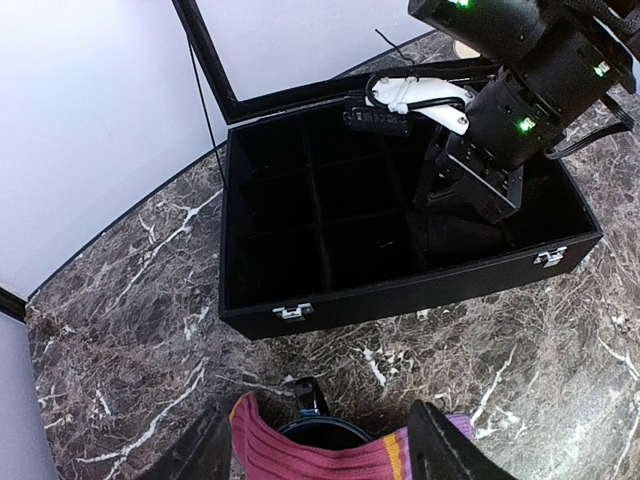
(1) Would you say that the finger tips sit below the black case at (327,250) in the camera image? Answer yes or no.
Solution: yes
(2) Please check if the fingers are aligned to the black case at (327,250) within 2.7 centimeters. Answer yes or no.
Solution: no
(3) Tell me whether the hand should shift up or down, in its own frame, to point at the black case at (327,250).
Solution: down
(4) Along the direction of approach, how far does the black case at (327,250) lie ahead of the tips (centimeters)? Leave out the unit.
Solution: 23.5
